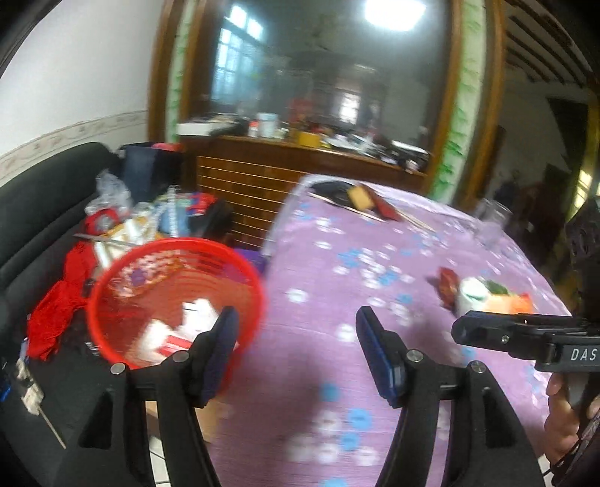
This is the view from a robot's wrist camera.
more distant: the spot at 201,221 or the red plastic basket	The spot at 201,221
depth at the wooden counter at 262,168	37.8 inches
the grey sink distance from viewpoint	Not visible
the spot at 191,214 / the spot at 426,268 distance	33.6 inches
